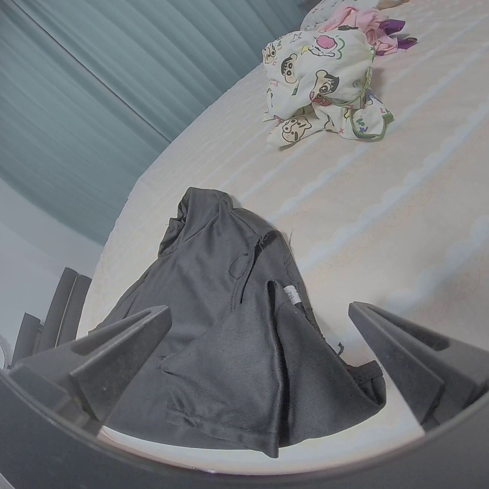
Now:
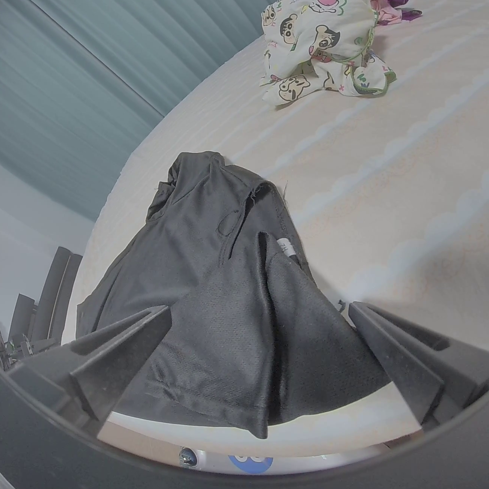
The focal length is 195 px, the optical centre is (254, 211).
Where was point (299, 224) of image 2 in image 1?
[304, 271]
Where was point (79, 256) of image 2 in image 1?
[86, 278]
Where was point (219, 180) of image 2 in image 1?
[228, 222]
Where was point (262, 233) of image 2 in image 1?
[270, 282]
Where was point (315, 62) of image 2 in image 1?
[315, 106]
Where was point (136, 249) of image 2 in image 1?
[149, 283]
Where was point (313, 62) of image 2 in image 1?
[313, 106]
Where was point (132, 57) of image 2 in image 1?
[138, 84]
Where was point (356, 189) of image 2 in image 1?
[355, 239]
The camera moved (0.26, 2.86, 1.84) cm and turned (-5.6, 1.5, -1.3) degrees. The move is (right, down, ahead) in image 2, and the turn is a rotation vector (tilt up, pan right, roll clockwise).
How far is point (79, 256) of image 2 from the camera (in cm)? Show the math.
In image 1: (86, 278)
Lens distortion: too large to triangulate
Estimated depth ≈ 165.3 cm
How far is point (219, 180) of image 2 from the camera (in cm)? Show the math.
In image 1: (228, 222)
Lens distortion: small
Corrected for the turn = (228, 222) rotated by (5.6, -1.5, 1.3) degrees = (223, 202)
Shift in y = 202 - 180 = 22 px
Pixels from centre = 202 - 211 = -9 px
Depth = (focal length · move down - pixels from centre · move ahead) / shift = (195 · 2.86 - (-9) · 1.84) / 22 = (557.7 - (-16.56)) / 22 = 574.26 / 22 = 26.1 cm
